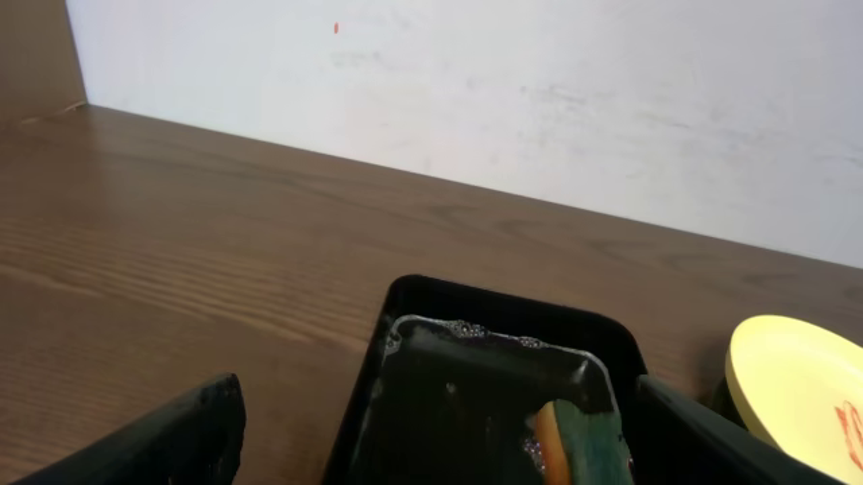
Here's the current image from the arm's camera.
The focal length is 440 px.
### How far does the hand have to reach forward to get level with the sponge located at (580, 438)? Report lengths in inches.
4.2

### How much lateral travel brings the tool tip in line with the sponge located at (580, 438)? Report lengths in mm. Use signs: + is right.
+85

